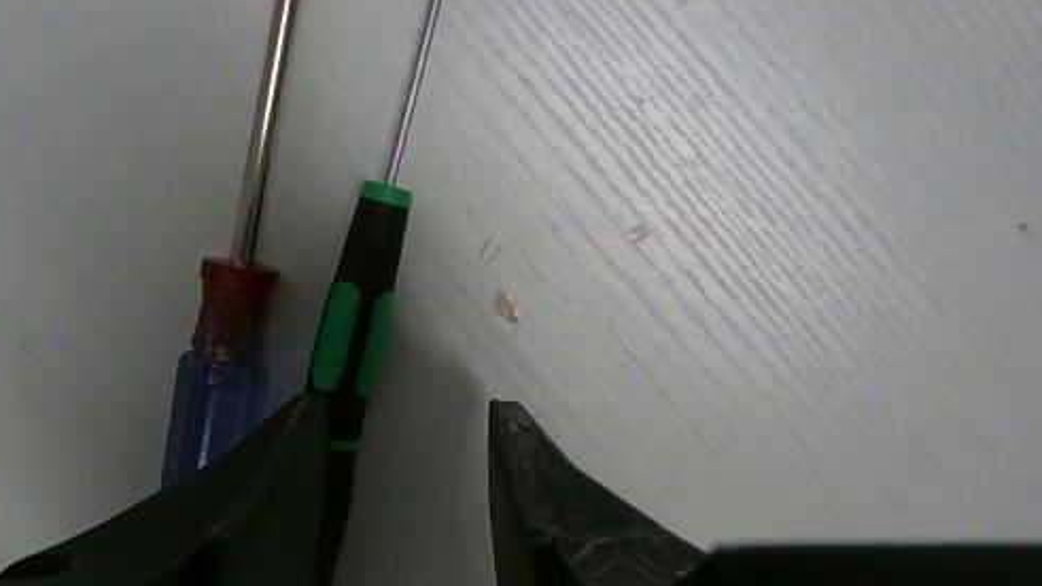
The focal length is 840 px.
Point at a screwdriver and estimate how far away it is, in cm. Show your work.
Pixel: (344, 368)
Opposite edges: (333, 281), (393, 295)
Size in the image = √((393 − 333)² + (295 − 281)²) = 62 px
Actual size ≈ 1.2 cm
Depth = focal length × actual size / size in the image = 840 × 1.2 / 62 = 16.3 cm
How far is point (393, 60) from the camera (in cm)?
15.8
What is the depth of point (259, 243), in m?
0.16
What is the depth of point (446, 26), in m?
0.16
